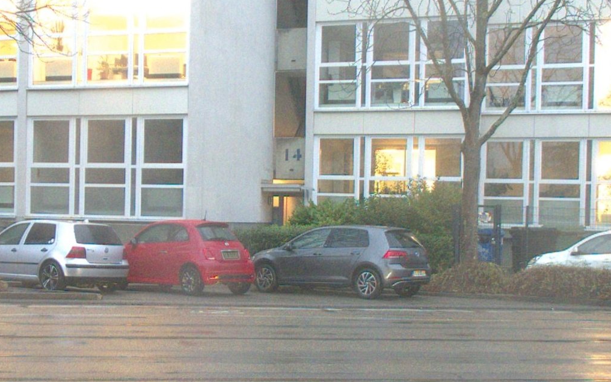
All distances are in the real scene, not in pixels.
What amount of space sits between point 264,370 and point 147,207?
1840 cm

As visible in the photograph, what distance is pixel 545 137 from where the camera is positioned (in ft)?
111

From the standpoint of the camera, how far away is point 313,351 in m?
11.6

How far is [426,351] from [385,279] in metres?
7.64

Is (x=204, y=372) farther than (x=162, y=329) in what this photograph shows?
No

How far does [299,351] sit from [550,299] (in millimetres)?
9945

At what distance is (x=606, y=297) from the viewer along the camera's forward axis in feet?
65.2

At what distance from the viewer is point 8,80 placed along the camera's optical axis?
29510mm

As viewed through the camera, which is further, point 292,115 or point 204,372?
point 292,115

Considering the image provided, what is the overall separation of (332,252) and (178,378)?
1135 centimetres

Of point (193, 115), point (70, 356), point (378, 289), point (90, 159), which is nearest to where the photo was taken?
point (70, 356)

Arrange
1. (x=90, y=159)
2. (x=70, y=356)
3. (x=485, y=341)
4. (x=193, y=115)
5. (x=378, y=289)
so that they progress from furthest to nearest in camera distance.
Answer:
(x=90, y=159), (x=193, y=115), (x=378, y=289), (x=485, y=341), (x=70, y=356)

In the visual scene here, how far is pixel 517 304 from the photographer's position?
19421 millimetres

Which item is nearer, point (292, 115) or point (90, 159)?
point (90, 159)

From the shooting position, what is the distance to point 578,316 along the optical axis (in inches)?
691

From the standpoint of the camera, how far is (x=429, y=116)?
32.9 m

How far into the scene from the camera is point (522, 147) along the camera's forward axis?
33.9 m

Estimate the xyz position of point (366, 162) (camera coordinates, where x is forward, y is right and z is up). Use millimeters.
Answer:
(33468, 2059, 921)

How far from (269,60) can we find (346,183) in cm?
596

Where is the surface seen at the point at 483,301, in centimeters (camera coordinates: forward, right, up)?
(2012, 360, -214)

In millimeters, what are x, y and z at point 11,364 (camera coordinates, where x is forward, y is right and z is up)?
(9916, -3084, -1738)

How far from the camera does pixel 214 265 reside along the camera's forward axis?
63.7 ft

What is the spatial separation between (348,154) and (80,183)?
13.6m
